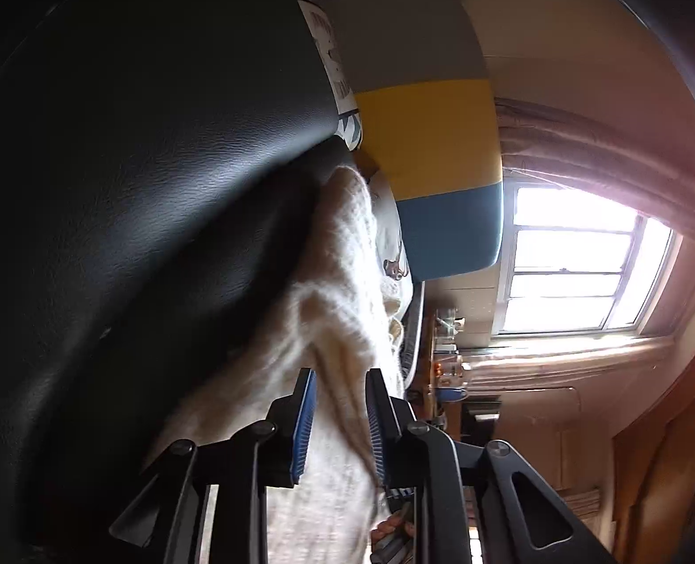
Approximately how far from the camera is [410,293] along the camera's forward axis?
0.95m

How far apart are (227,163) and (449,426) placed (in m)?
2.56

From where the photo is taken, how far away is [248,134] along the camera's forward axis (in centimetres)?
13.6

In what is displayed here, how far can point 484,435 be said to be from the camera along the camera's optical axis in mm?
2293

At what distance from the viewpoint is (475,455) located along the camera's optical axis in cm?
6.3

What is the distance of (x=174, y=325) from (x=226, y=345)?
3.3 cm

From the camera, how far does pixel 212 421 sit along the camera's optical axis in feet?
0.32

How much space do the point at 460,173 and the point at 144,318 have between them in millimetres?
915

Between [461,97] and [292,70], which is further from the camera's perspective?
[461,97]

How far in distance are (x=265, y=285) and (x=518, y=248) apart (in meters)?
1.50

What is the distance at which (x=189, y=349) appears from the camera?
105 millimetres

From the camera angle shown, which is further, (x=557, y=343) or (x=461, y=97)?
(x=557, y=343)

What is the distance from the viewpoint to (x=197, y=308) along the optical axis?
0.11 meters

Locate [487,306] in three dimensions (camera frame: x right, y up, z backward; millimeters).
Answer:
(861, -136, -1518)

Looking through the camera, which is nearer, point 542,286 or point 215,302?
point 215,302

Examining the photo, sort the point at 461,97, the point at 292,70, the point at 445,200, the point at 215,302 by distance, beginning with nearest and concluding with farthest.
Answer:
1. the point at 215,302
2. the point at 292,70
3. the point at 461,97
4. the point at 445,200

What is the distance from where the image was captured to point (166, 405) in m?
0.09

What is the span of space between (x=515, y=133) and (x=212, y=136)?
104.9 cm

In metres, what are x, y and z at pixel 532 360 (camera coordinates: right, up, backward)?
(1.235, -0.495, -1.457)

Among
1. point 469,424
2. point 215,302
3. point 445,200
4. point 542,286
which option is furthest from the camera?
point 469,424

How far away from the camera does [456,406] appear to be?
2155mm

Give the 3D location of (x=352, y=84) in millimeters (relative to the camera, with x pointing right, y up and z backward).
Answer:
(17, 568, -630)
